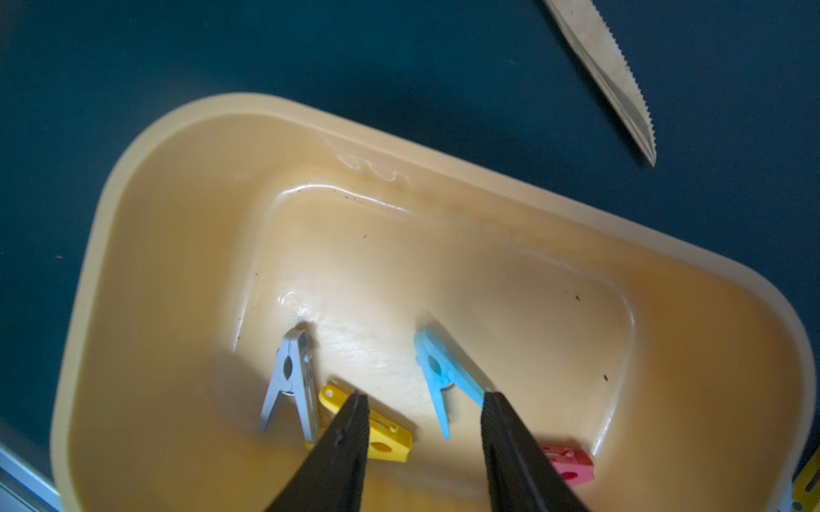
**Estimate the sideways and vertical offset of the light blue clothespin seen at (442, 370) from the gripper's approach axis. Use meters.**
0.011 metres right and 0.036 metres down

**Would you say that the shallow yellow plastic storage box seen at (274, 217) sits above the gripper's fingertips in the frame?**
yes

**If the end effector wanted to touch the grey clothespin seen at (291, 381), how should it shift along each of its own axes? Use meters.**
0.070 metres left, 0.037 metres down and 0.045 metres forward

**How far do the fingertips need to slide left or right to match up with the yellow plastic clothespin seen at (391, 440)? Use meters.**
0.017 metres left

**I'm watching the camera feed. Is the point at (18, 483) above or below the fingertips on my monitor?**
below

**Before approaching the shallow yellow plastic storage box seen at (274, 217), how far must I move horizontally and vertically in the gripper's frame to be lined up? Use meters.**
0.081 metres left and 0.034 metres up

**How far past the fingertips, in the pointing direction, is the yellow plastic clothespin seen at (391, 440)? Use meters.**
approximately 0.035 metres

